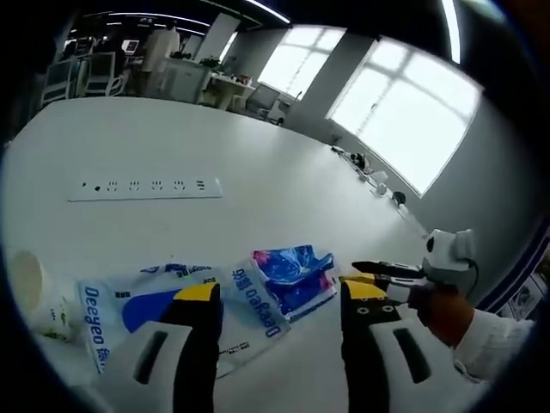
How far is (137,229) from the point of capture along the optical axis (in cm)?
18.4

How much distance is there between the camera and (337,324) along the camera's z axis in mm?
222

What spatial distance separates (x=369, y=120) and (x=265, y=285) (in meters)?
2.45

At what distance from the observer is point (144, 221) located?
0.20 metres

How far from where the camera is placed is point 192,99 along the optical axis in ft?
3.45

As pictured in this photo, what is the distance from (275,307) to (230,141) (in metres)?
0.48

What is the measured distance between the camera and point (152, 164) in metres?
0.28

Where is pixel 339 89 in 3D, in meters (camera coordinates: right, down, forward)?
(0.882, -1.700, 2.199)

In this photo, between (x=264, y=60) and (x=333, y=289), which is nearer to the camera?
(x=333, y=289)

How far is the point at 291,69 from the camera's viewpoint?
9.441ft

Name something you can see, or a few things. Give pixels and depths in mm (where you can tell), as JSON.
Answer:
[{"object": "power strip", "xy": [144, 187], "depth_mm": 236}, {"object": "white packet", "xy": [163, 305]}, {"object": "paper cup", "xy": [39, 292]}, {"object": "white table", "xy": [258, 189], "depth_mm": 394}]

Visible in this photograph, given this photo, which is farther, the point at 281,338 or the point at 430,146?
the point at 430,146

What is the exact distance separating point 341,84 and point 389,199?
2048 millimetres

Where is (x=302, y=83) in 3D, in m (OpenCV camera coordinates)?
(0.391, -2.187, 2.751)

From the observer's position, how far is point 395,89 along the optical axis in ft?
5.31

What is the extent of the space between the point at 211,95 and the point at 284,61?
6.451ft

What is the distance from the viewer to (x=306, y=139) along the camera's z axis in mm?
1097
